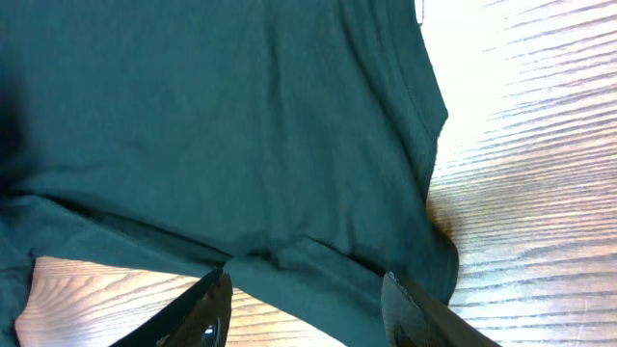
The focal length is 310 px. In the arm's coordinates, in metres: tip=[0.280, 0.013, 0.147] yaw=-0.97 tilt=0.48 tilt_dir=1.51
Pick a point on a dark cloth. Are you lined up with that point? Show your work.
Dark cloth: at (222, 124)
Where the gripper would land: (384, 193)
Error right in the picture ≈ -0.149 m
Error up in the picture ≈ 0.050 m
Picture right, in the arm's axes = (cos(yaw), sin(yaw)) = (cos(-0.97), sin(-0.97)) = (0.565, -0.825)
Picture up, in the arm's axes = (-sin(yaw), cos(yaw)) = (0.825, 0.565)
Move = error right × picture right + error up × picture up = -0.149 × (0.565, -0.825) + 0.050 × (0.825, 0.565) = (-0.043, 0.151) m
New position = tip + move = (0.280, 0.013) + (-0.043, 0.151) = (0.237, 0.164) m
Length of the move = √((-0.043)² + 0.151²) = 0.157 m
Lined up (within 0.02 m)? 0.157 ≥ 0.02, so no
